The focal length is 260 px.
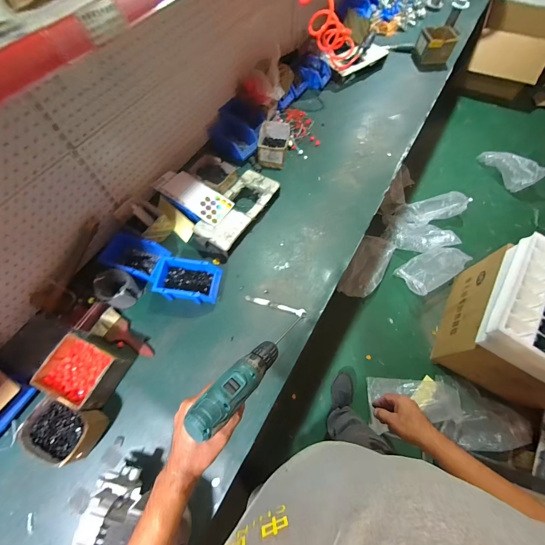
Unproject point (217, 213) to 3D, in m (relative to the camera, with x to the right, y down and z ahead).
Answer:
(-0.187, -0.198, 0.894)

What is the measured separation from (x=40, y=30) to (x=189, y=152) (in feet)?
2.54

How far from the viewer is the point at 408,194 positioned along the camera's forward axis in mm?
1973

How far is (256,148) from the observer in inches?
41.32

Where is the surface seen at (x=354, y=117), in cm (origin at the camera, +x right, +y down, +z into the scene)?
(38.8, -73.0, 124.9)

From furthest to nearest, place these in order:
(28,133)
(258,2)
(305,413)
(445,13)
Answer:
(445,13) > (305,413) > (258,2) > (28,133)

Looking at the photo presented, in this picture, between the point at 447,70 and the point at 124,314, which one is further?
the point at 447,70

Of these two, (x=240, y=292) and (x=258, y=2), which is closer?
(x=240, y=292)

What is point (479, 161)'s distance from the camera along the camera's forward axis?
2.24m

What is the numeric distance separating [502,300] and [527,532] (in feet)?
4.36

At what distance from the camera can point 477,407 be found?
52.70 inches

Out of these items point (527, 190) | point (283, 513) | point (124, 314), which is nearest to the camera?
point (283, 513)

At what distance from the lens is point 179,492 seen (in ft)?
1.13

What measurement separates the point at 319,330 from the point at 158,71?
141.4cm

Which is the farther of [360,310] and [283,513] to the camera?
[360,310]

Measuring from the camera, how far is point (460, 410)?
1295 millimetres

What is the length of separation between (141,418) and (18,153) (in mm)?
690

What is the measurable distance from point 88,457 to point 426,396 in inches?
54.69

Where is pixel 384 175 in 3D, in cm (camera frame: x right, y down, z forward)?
(44.7, -38.9, 105.8)

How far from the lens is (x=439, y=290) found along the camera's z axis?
1.65 metres

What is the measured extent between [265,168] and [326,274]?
20.55 inches

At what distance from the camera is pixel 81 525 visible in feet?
1.72

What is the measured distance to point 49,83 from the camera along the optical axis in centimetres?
58.2
